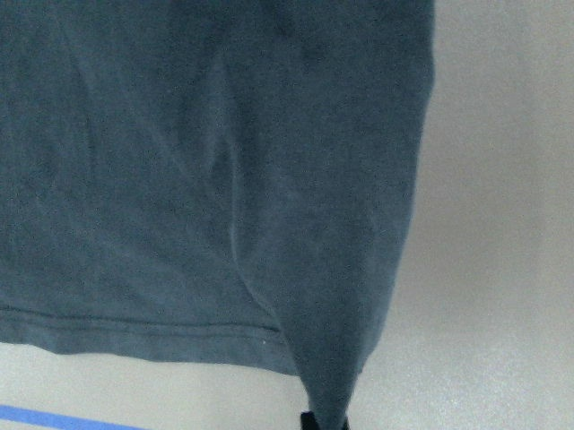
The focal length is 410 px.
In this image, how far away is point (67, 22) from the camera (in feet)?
0.58

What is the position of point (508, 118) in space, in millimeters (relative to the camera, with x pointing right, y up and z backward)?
(85, 37, -159)

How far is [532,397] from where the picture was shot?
7.16 inches

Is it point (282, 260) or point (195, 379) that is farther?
point (195, 379)

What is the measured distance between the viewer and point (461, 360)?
0.18m

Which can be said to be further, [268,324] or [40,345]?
[40,345]

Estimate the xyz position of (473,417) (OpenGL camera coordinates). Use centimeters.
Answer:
(8.5, -9.3, -18.9)

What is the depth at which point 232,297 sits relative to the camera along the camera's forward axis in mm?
190

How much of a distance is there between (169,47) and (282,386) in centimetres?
16.5

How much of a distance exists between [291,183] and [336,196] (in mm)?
19

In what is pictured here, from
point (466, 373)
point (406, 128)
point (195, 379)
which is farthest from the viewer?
point (195, 379)

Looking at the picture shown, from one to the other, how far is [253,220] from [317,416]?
78 mm

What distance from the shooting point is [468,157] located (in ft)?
0.54

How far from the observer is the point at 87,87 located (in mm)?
183

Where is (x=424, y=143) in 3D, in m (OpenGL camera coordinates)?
(0.055, 0.028, -0.167)

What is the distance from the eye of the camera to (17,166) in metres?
0.20

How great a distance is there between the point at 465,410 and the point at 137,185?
7.15 inches

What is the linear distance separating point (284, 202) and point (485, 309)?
0.10m

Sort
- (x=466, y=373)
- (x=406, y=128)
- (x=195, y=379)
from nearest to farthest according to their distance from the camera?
(x=406, y=128) < (x=466, y=373) < (x=195, y=379)

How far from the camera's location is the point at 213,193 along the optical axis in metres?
0.18

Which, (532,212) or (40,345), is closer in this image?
(532,212)

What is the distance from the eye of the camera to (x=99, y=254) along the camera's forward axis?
200mm

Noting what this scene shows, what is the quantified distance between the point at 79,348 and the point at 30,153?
0.333 ft
